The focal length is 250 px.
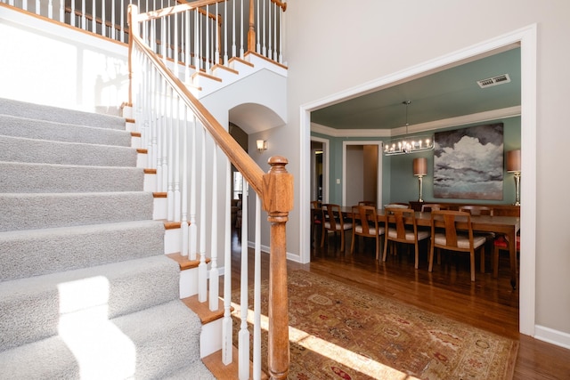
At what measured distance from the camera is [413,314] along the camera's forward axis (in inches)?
88.1

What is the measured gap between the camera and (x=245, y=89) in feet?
11.7

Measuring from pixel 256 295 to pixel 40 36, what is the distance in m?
3.84

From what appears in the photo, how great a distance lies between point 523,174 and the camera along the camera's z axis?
1995mm

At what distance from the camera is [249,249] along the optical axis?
4.64 m

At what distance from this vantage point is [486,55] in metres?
2.23

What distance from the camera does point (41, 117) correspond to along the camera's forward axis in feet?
6.90

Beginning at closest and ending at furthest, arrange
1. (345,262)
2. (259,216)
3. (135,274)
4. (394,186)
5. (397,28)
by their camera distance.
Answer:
(259,216), (135,274), (397,28), (345,262), (394,186)

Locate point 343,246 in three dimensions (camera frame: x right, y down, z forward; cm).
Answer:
(101, 99, 439)

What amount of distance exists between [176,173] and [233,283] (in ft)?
6.11

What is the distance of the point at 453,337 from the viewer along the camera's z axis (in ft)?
6.25

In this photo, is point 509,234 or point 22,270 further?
point 509,234

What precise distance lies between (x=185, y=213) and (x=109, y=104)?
2749 mm

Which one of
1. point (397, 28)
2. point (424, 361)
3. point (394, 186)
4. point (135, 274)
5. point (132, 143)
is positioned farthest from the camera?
point (394, 186)

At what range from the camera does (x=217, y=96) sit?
3291 mm

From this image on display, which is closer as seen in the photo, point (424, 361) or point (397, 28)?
point (424, 361)

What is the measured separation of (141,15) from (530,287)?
163 inches

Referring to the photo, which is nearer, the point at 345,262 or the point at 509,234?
the point at 509,234

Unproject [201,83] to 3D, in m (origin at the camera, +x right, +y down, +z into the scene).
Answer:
(-1.01, -1.30, 3.07)

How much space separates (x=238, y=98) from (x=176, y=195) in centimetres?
231

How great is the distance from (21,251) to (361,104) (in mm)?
5071

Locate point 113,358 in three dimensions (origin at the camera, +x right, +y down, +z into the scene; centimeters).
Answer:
(-67, 65, 98)

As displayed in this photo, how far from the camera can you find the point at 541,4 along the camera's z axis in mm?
1904
